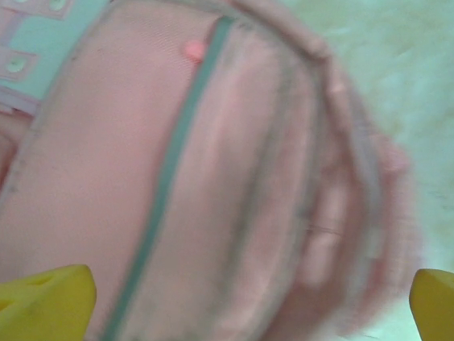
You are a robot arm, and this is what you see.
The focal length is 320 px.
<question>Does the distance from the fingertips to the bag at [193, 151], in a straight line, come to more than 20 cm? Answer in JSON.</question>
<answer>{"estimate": false}</answer>
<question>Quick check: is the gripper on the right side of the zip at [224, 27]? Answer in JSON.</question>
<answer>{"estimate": true}</answer>
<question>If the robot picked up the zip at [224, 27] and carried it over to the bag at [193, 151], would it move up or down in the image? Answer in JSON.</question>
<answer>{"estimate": "down"}</answer>
